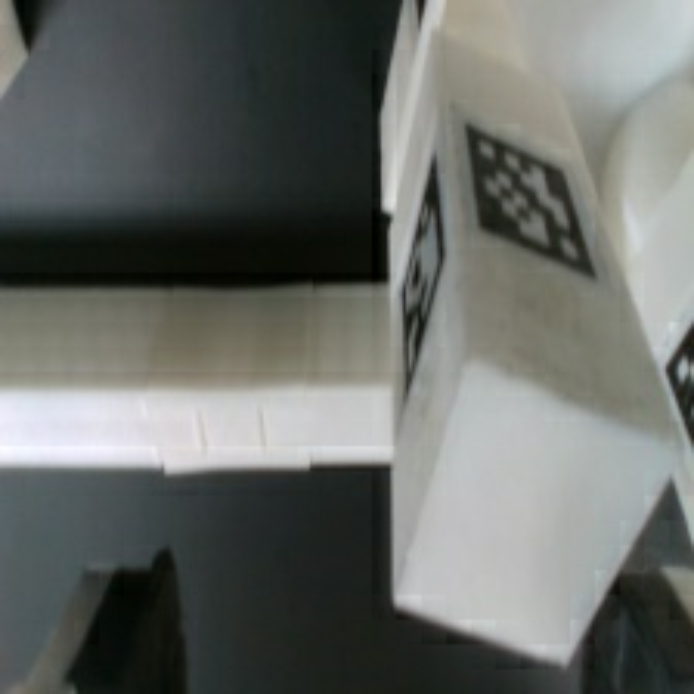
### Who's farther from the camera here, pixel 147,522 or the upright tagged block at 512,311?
Pixel 147,522.

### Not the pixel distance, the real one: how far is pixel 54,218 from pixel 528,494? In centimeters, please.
16.4 cm.

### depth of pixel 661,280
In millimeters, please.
123 mm.

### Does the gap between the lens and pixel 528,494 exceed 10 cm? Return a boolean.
False

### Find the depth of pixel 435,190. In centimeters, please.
8.7 cm.

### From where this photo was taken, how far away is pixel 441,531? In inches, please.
2.8 in.

